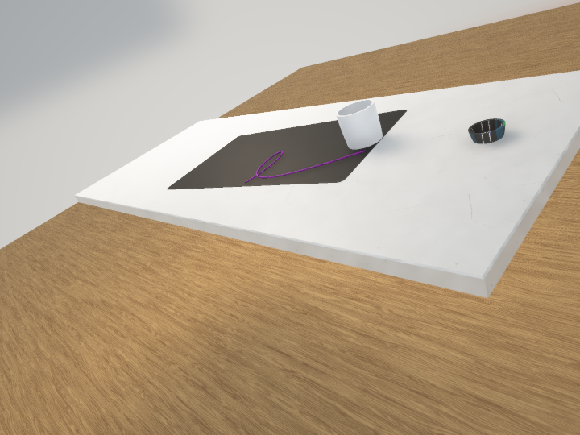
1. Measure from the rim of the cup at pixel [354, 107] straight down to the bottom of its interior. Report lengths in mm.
66
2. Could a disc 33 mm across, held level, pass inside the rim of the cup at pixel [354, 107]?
Yes.
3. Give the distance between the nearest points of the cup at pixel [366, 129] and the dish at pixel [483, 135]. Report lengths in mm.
177
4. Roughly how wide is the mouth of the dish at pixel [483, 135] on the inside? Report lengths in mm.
45
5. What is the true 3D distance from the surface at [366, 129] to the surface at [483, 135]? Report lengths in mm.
217
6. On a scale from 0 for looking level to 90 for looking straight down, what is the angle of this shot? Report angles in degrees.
26
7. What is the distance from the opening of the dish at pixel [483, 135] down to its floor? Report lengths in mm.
15
